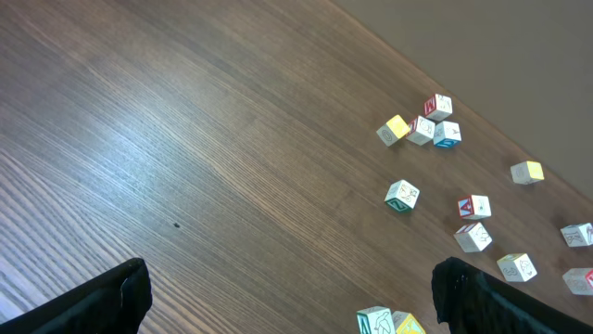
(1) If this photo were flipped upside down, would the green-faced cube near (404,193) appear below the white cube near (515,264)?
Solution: yes
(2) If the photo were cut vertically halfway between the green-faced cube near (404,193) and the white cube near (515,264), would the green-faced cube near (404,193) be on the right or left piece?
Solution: left
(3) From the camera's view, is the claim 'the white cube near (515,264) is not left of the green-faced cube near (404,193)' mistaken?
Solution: no
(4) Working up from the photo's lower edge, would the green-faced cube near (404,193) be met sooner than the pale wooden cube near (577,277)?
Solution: no
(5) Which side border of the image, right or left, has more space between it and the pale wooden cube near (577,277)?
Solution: left
